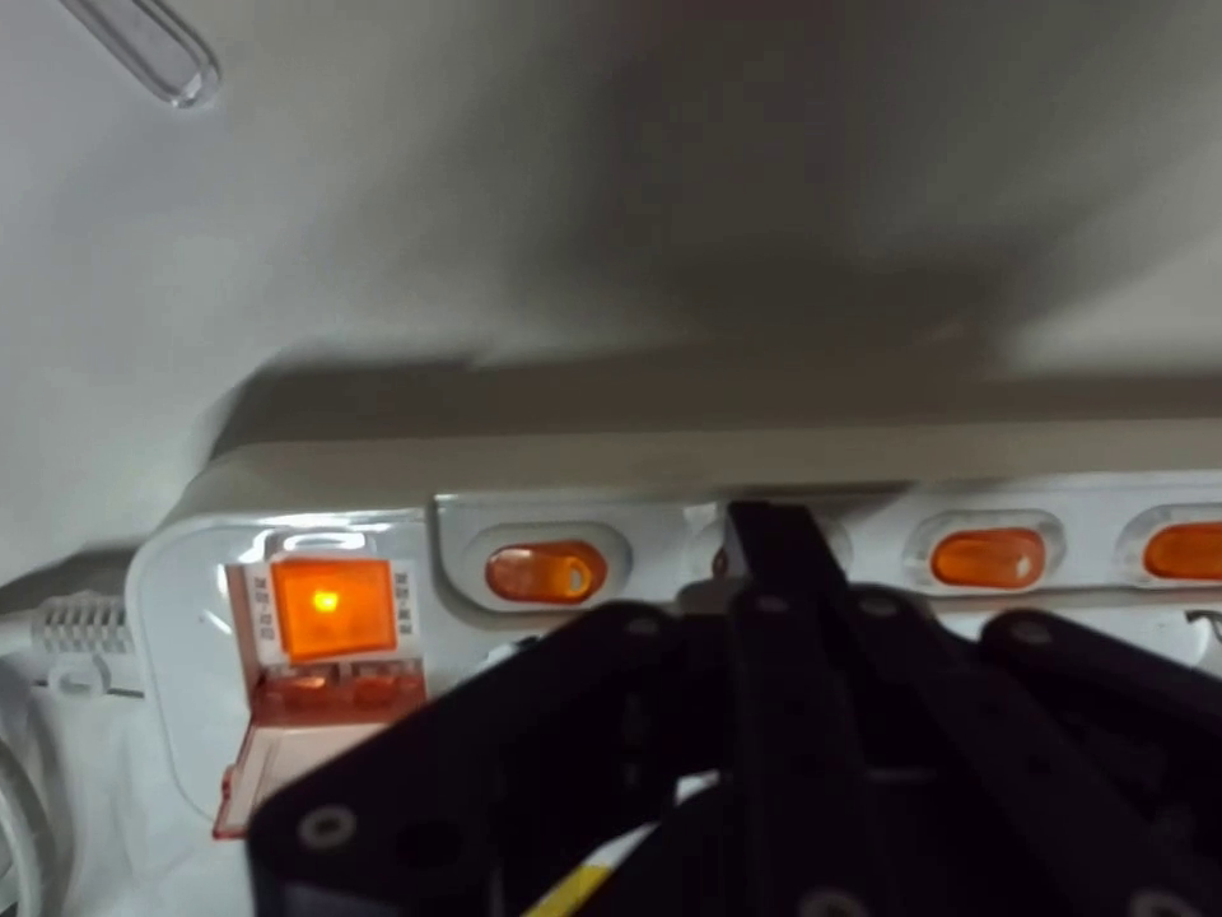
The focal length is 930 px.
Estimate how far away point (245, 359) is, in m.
0.187
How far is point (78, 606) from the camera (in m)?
0.187
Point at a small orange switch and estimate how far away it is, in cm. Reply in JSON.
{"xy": [547, 573], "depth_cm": 16.6}
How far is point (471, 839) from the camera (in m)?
0.087
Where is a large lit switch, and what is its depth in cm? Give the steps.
Pixel: (334, 609)
Endpoints: (276, 614), (393, 597)
Size in the image = sqrt((393 - 276)^2 + (614 - 597)^2) = 118 px
Actual size ≈ 2.1 cm
Depth = focal length * actual size / size in the image = 930 * 2.1 / 118 = 16.6 cm
